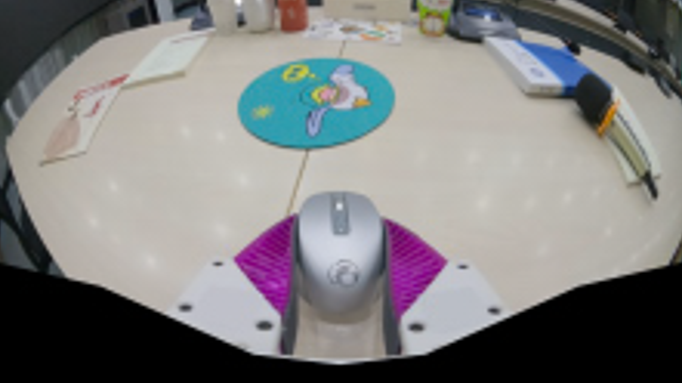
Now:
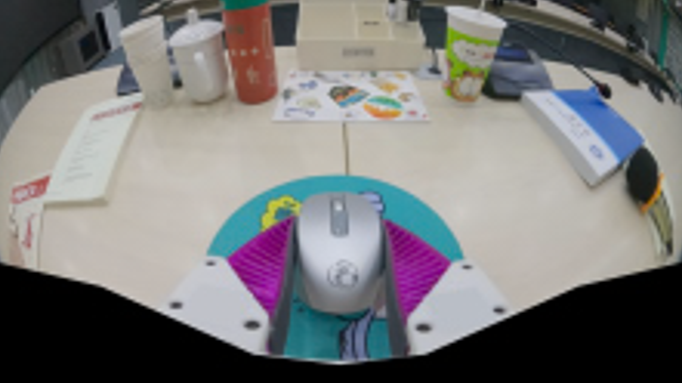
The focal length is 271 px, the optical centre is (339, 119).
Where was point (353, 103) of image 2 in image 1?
[353, 33]
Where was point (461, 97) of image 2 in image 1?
[427, 32]
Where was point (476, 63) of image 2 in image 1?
[434, 7]
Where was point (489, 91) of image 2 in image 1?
[454, 33]
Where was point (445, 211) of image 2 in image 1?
[391, 77]
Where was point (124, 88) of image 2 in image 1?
[198, 25]
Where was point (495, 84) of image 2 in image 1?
[461, 30]
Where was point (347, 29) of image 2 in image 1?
out of view
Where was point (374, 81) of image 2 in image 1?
[373, 25]
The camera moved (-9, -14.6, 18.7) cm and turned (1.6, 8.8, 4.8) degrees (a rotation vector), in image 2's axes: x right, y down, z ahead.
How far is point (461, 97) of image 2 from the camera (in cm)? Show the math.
In image 1: (427, 32)
Lens distortion: too large to triangulate
Depth ≈ 36.7 cm
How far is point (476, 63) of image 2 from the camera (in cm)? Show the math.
In image 1: (434, 7)
Lens distortion: too large to triangulate
Depth ≈ 32.7 cm
